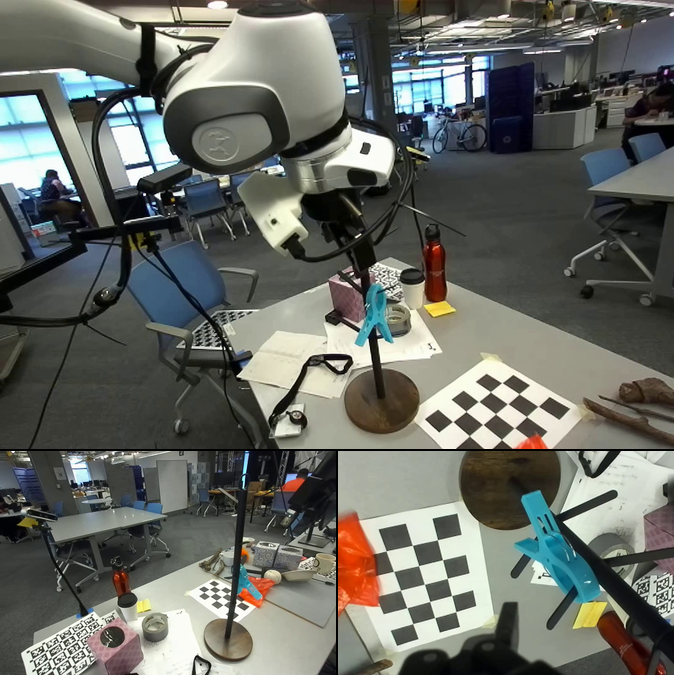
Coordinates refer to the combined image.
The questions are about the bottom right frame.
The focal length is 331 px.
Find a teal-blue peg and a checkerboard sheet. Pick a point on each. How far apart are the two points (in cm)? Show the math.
Teal-blue peg: pixel (559, 556), depth ≈ 31.8 cm
Checkerboard sheet: pixel (428, 577), depth ≈ 57.6 cm
Difference in the image plane ≈ 21.7 cm
Depth difference = 57.6 - 31.8 = 25.8 cm
Total distance = √(difference in the image plane² + depth difference²) = √(21.7² + 25.8²) = 33.7 cm
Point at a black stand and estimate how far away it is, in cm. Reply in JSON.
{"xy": [613, 579], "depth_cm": 30.0}
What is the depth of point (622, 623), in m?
0.789
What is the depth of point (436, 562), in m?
0.568
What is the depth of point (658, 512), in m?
0.684
